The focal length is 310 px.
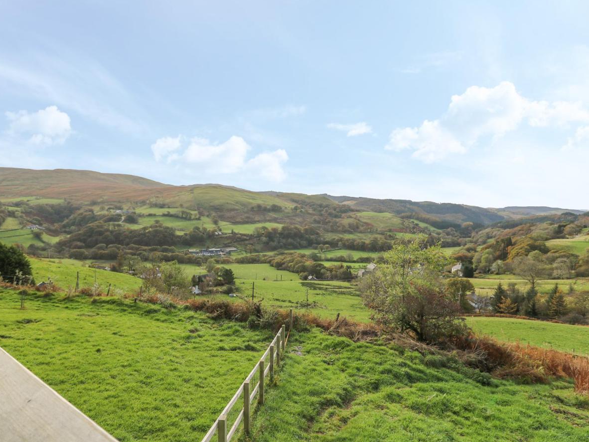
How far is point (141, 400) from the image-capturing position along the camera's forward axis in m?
8.46

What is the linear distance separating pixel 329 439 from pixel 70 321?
43.9 ft

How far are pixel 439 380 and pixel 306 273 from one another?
6422 centimetres

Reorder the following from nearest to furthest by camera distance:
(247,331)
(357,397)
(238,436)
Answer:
(238,436), (357,397), (247,331)

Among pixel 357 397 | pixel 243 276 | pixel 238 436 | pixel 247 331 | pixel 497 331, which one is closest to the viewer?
pixel 238 436

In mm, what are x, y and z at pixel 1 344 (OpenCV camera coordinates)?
(-10749, 4542, 11473)

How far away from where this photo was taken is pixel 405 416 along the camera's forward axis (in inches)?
342

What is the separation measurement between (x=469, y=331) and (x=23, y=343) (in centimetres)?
1912

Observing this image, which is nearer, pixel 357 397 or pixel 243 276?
pixel 357 397

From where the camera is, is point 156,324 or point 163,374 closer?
point 163,374

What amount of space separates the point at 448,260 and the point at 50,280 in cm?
2531

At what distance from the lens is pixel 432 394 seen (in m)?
10.0

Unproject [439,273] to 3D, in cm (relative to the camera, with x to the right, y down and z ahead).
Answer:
(845, 311, 1816)

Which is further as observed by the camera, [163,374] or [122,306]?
[122,306]

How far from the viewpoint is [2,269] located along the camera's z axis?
2325cm

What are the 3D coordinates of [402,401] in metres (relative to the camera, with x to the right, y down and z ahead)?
(3.36, 5.61, 9.66)

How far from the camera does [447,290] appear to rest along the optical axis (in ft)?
55.0

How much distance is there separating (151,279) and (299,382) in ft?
95.4

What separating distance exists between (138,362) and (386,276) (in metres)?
12.4

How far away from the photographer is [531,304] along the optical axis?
48.7 meters

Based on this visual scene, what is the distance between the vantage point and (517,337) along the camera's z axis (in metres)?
28.5

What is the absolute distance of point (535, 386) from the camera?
40.3 ft

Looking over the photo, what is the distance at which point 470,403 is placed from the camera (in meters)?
9.80
